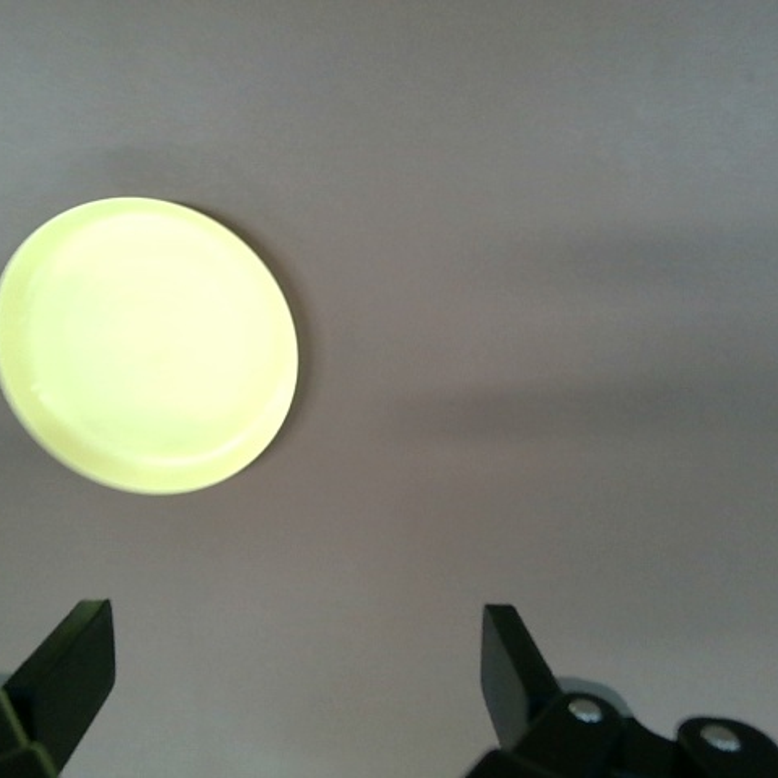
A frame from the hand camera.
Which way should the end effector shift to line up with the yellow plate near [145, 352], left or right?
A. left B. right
A.
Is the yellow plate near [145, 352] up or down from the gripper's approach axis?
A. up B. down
A.
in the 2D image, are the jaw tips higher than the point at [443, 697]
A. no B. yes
B.
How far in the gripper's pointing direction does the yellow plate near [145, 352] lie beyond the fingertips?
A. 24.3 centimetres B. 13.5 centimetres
A.
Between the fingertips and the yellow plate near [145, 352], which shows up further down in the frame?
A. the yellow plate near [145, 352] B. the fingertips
B.
